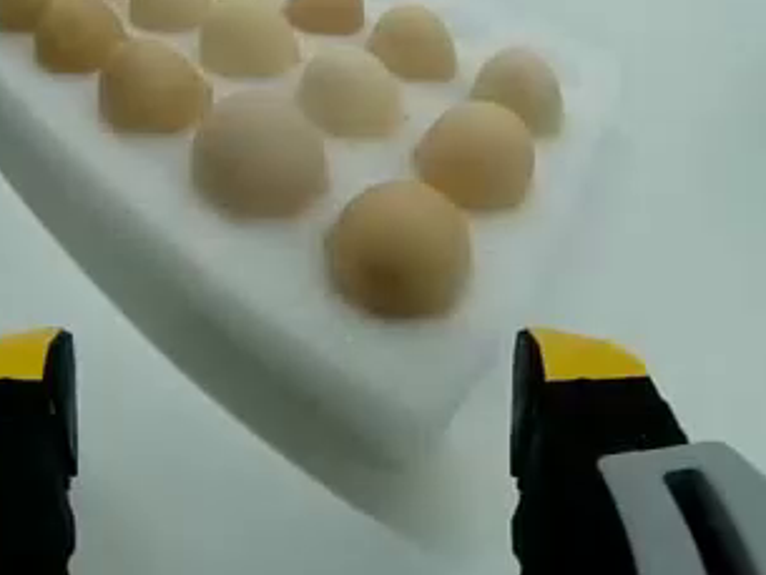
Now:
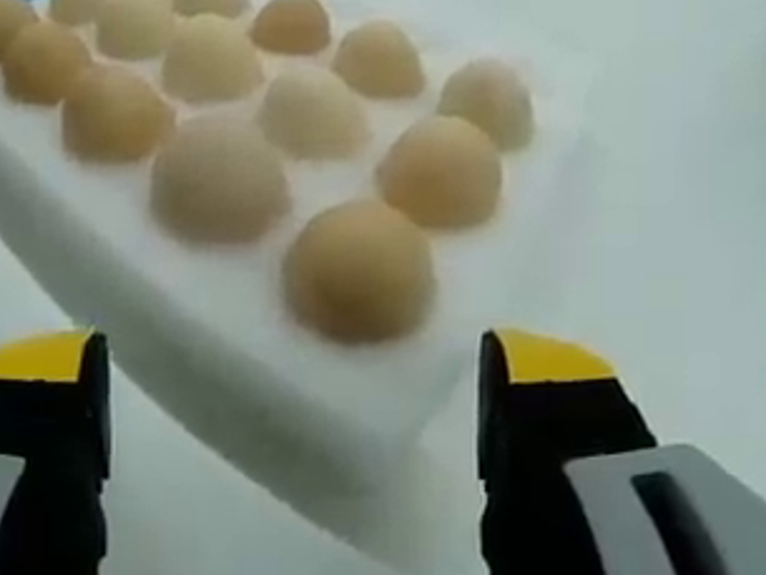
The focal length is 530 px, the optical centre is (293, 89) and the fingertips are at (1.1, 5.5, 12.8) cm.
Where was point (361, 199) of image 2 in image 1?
[400, 179]
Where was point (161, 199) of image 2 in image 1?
[200, 173]
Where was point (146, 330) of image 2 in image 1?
[181, 303]
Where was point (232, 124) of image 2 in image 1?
[270, 101]
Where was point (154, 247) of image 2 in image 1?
[192, 220]
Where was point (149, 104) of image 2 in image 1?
[186, 78]
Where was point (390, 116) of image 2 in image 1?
[425, 99]
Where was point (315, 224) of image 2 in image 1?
[356, 202]
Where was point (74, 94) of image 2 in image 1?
[110, 66]
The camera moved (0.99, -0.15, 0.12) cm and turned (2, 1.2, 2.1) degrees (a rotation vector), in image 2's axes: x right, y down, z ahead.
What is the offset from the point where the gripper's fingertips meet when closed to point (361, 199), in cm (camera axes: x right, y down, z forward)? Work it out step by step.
Match in image 1: (400, 179)
Lens distortion: small
Without the rotation = (400, 179) rotated by (-2, -1.2, -2.1) degrees = (393, 194)
Disparity in x = 393 - 361 = 32 px
Pixels from centre = 393 - 293 = 100 px
Depth = (focal length * move right - pixels from centre * move ahead) / disparity = (530 * 0.99 - 100 * 0.12) / 32 = (524.7 - 12) / 32 = 512.7 / 32 = 16.0 cm
Right of the camera = (x - centre x) * depth / focal length = (361 - 293) * 16.0 / 530 = 2.1 cm
Down from the camera = (y - centre y) * depth / focal length = (199 - 89) * 16.0 / 530 = 3.3 cm
Offset = (right, down, depth) - fingertips = (2.1, 3.3, 16.0) - (1.1, 5.5, 12.8) = (1.0, -2.2, 3.2) cm
Would closing now pinch that exact spot? no
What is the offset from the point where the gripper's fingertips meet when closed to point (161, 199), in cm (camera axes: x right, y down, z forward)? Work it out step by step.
Match in image 1: (200, 173)
Lens distortion: too large to triangulate
Depth by eye: about 15.5 cm
Right of the camera: about -4.0 cm
Down from the camera: about 3.4 cm
Offset = (right, down, depth) - fingertips = (-4.0, 3.4, 15.5) - (1.1, 5.5, 12.8) = (-5.1, -2.1, 2.7) cm
Would closing now pinch that exact spot? no
